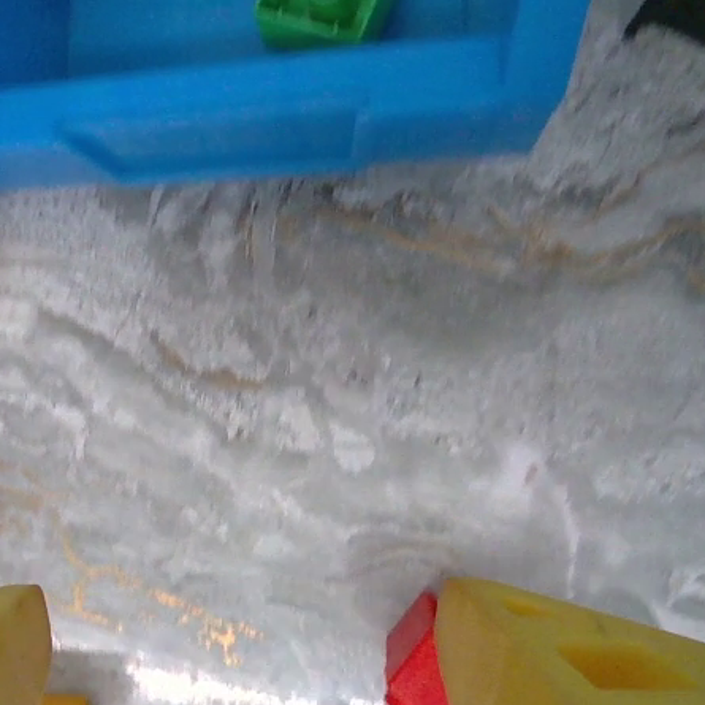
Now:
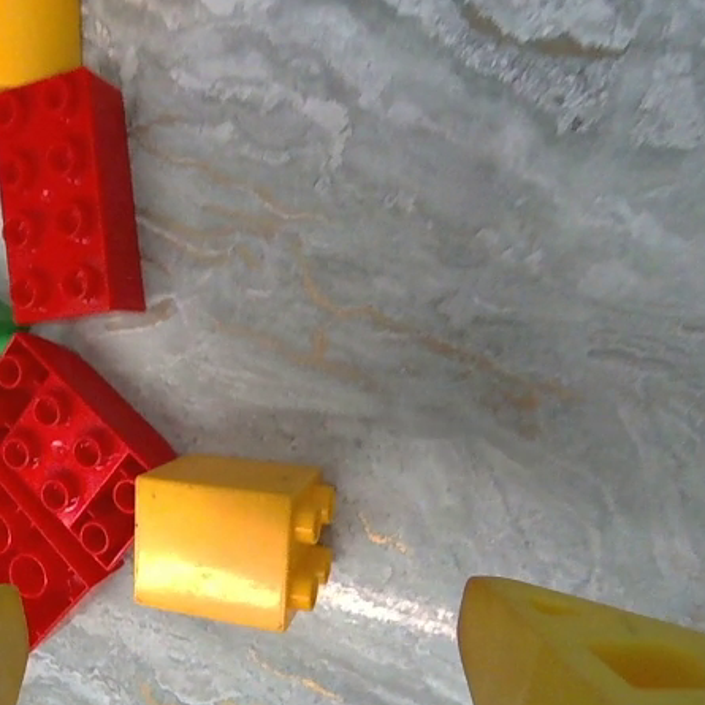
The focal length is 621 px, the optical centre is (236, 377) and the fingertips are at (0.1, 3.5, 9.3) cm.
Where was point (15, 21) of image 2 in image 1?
out of view
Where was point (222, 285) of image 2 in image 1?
[3, 549]
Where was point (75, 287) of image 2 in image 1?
out of view
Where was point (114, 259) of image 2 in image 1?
out of view
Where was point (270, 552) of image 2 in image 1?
out of view
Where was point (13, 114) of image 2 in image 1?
out of view
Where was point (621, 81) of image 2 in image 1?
[265, 403]
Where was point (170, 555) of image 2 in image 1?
out of view
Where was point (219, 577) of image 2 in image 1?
out of view
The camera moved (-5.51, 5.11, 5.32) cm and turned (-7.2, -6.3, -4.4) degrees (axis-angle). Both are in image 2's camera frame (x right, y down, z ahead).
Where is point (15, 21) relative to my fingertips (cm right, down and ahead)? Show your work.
In image 1: out of view, so can't triangulate
Depth by eye ~ 16.6 cm
Right of the camera ~ -6.0 cm
Down from the camera ~ -9.7 cm
From the fingertips = (right, down, depth) - fingertips = (-6.0, -9.7, 16.6) - (0.1, 3.5, 9.3) = (-6.1, -13.2, 7.3) cm
Between the fingers? no
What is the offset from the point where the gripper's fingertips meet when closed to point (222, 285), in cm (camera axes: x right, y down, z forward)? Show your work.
In image 1: (3, 549)
Lens distortion: small
Without the rotation = (3, 549) rotated by (7.2, 6.3, 4.4) degrees = (74, 448)
Disparity in y = 448 - 285 = 163 px
Pixels from centre = 448 - 377 = 71 px
Depth = (focal length * move down - pixels from centre * move ahead) / disparity = (621 * 5.11 - 71 * 5.32) / 163 = (3173.31 - 377.72) / 163 = 2795.59 / 163 = 17.2 cm
Right of the camera = (x - centre x) * depth / focal length = (222 - 236) * 17.2 / 621 = -0.4 cm
Down from the camera = (y - centre y) * depth / focal length = (285 - 377) * 17.2 / 621 = -2.5 cm
From the fingertips = (right, down, depth) - fingertips = (-0.4, -2.5, 17.2) - (0.1, 3.5, 9.3) = (-0.5, -6.0, 7.9) cm
Between the fingers? no
